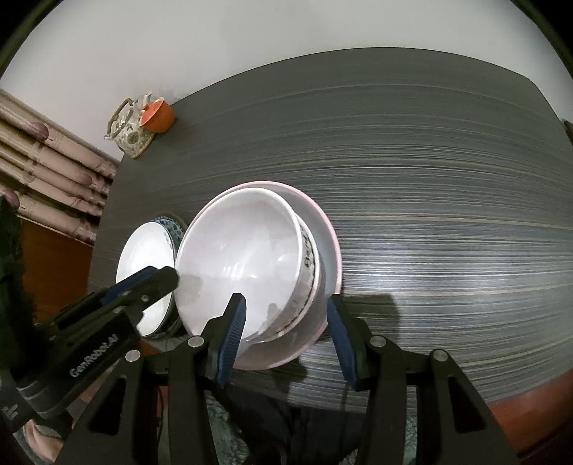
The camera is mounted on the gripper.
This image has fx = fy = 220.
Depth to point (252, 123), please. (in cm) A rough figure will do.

Around 31 cm.

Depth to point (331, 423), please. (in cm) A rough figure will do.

Around 17 cm.

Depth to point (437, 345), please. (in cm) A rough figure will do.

Around 16 cm.

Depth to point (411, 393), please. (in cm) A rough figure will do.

Around 15 cm.

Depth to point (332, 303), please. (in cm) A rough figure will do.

Around 10 cm.

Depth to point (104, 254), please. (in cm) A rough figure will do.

Around 41 cm.

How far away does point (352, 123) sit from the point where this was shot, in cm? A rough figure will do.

Around 25 cm.

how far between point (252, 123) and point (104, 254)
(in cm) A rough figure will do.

Around 46 cm.

